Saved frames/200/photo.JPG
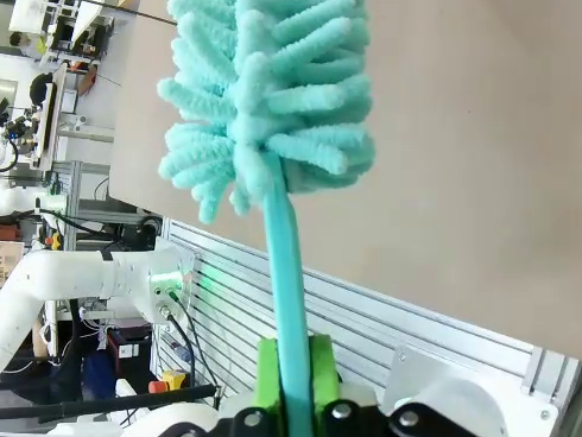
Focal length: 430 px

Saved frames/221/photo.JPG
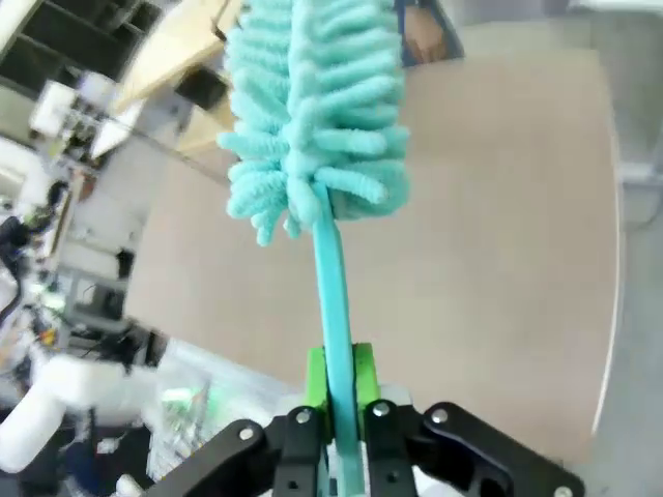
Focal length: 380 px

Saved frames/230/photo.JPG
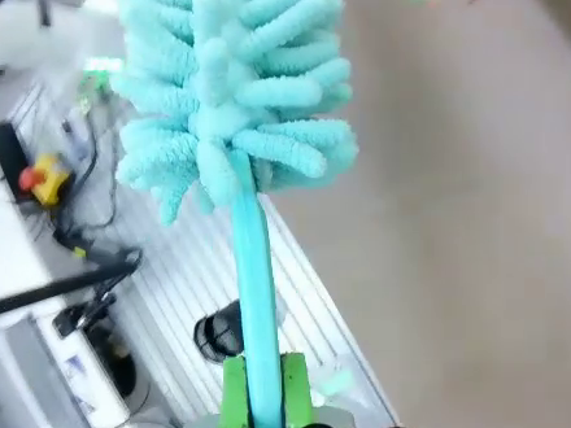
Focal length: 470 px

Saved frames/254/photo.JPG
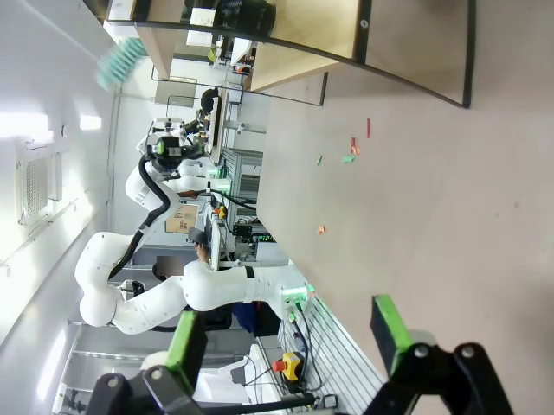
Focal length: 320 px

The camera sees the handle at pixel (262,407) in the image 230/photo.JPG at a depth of 11 cm.
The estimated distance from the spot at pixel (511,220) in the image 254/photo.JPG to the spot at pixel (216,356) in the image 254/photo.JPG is 336 cm.
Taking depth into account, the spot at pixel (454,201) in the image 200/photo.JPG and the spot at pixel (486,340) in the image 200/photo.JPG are 15 cm apart.
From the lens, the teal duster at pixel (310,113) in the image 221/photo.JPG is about 12 cm away.
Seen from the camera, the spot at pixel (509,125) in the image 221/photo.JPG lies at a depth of 48 cm.
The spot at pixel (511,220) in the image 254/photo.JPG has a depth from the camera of 24 cm.
